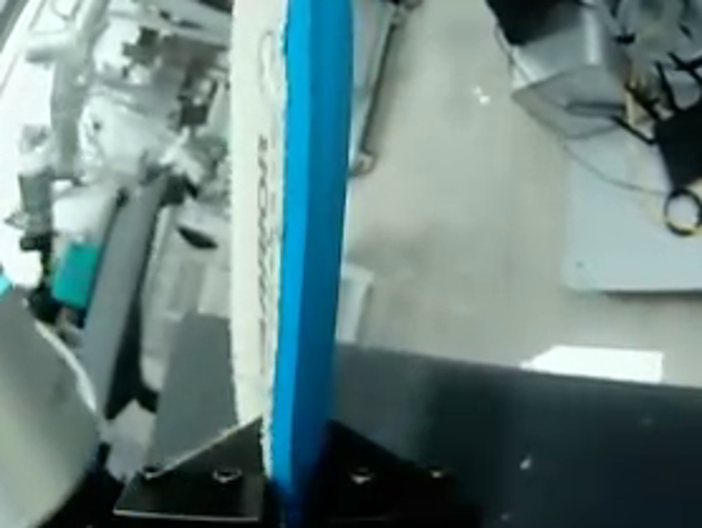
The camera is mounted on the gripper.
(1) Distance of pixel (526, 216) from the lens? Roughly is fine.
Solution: 4ft.
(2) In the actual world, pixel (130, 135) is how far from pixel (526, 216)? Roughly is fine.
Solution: 12ft.
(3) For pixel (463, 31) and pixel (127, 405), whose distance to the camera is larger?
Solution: Pixel (463, 31).
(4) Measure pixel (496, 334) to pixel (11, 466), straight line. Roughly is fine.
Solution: 4ft.
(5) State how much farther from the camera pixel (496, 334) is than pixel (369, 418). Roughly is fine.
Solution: 3ft.
